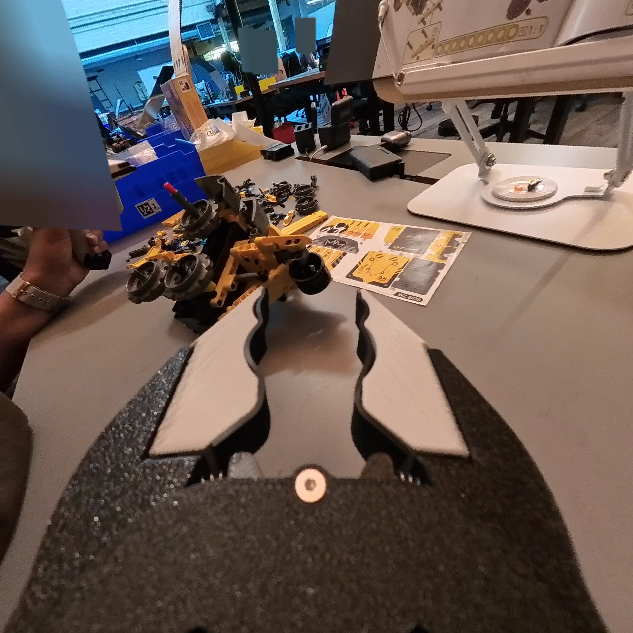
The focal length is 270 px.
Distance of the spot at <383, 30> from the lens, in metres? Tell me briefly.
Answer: The spot at <383, 30> is at a depth of 0.285m.
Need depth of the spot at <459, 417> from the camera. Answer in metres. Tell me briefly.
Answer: Looking through the camera, the spot at <459, 417> is about 0.069m away.
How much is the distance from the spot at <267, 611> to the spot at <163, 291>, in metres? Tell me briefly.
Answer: As the crow flies, the spot at <267, 611> to the spot at <163, 291> is 0.216m.
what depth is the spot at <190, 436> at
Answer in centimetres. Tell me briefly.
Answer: Along the camera's viewing axis, the spot at <190, 436> is 6.5cm out.
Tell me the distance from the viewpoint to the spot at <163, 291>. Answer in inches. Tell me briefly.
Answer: In this image, the depth of the spot at <163, 291> is roughly 8.3in.
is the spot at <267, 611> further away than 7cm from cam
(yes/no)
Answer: No.
